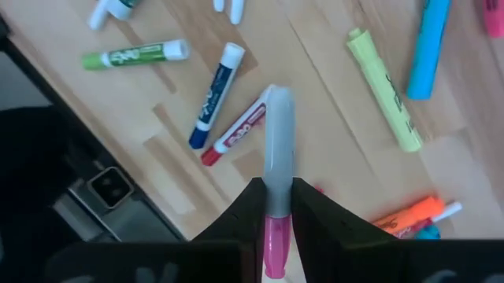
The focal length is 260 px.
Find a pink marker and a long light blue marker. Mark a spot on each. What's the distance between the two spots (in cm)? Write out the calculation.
Pink marker: at (280, 122), depth ≈ 9.1 cm
Long light blue marker: at (424, 78), depth ≈ 20.4 cm
Offset across the image ≈ 13.6 cm
Depth offset = 20.4 - 9.1 = 11.3 cm
Total distance = √(offset across the image² + depth offset²) = √(13.6² + 11.3²) = 17.7 cm
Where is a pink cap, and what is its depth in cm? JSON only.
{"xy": [277, 229], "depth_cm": 10.3}
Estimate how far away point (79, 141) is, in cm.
32.3
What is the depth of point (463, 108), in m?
0.222
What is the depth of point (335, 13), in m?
0.212
